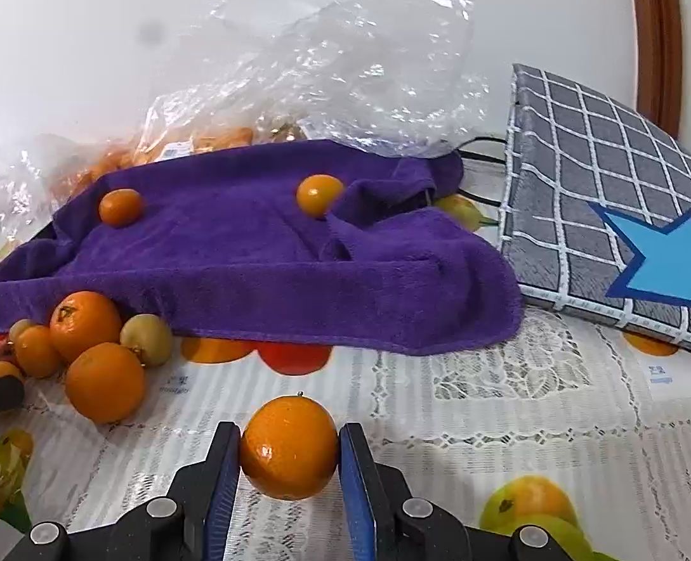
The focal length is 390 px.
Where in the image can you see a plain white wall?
(28, 30)

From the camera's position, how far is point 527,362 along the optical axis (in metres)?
0.167

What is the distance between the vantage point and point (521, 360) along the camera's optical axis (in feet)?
0.552

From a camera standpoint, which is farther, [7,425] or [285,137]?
[285,137]

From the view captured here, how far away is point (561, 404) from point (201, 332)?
18.1 cm

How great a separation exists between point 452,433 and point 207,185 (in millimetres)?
319

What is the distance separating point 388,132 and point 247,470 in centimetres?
29.6

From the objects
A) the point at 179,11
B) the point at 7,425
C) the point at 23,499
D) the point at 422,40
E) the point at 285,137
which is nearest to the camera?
the point at 23,499

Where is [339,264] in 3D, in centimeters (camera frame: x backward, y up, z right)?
(-17.7, 0.7, -0.2)

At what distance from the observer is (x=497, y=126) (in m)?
0.486

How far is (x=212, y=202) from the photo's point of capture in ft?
1.092

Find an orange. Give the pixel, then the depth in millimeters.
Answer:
(289,449), 98 millimeters

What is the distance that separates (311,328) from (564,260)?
0.143 metres

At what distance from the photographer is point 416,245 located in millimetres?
179

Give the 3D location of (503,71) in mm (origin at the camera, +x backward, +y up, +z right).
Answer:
(-445, 286, 220)

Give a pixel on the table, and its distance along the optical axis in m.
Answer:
(599,411), 0.140 m

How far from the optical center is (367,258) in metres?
0.192

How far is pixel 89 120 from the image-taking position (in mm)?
499

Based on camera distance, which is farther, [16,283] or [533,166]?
[533,166]

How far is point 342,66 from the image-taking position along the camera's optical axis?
0.363 m
